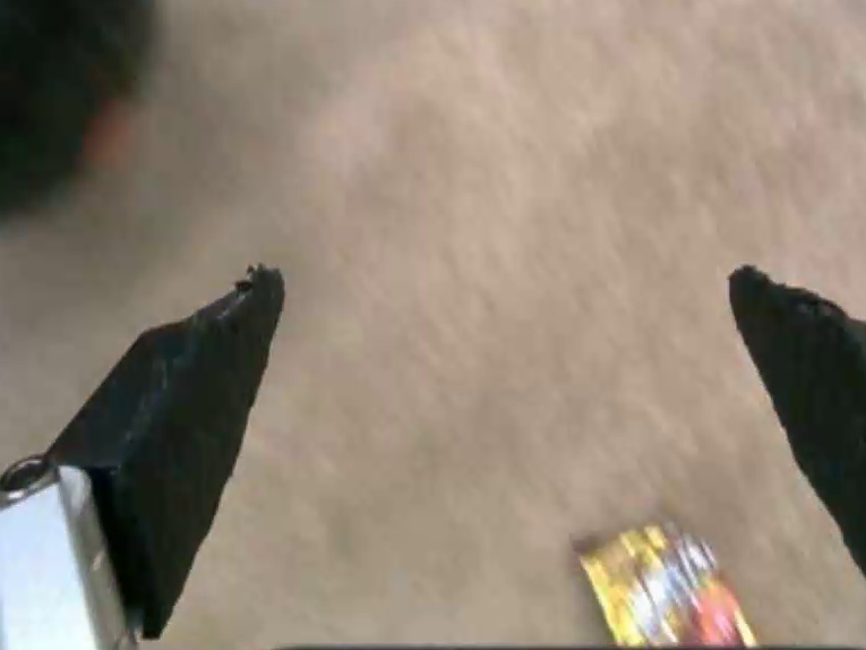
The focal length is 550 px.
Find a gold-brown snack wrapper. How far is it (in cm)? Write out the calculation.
Position in the image: (666, 583)
Edges: (606, 623), (719, 574)
Size in pixels = sqrt((719 - 606)^2 + (623 - 574)^2) = 123 px
True size: about 7.4 cm
Depth = focal length * true size / size in pixels = 550 * 7.4 / 123 = 33.1 cm
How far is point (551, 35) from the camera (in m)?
0.526
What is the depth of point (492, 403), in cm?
37.3
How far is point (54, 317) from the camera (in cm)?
39.5
